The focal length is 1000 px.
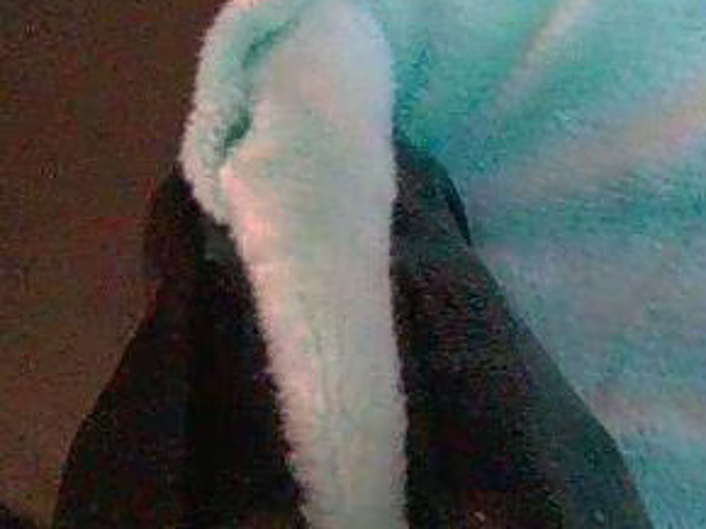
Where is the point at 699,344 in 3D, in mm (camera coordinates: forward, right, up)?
(93, 30, -7)

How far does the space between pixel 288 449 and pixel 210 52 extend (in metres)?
0.031

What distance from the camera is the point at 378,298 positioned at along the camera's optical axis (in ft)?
0.222

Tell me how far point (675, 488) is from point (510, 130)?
0.035m

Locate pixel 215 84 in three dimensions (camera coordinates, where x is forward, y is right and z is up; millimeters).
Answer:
(73, -10, 13)

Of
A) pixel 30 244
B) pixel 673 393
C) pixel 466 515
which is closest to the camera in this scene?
pixel 466 515

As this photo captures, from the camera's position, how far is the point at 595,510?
0.213ft

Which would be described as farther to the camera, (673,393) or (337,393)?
(673,393)

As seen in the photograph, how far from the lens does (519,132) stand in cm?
9.8

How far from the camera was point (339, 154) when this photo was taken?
7.1 centimetres

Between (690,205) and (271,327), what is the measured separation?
0.048 m

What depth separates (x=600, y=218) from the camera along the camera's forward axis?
97 millimetres

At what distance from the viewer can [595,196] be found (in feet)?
0.320

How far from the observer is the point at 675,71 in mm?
96

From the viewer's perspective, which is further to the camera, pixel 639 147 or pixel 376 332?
pixel 639 147

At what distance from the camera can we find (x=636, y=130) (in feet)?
0.318

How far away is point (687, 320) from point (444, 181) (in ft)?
0.093

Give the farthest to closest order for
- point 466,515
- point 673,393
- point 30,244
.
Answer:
point 30,244, point 673,393, point 466,515

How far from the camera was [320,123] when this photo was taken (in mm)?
71

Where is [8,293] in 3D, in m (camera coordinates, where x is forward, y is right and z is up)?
(0.268, -0.095, -0.008)
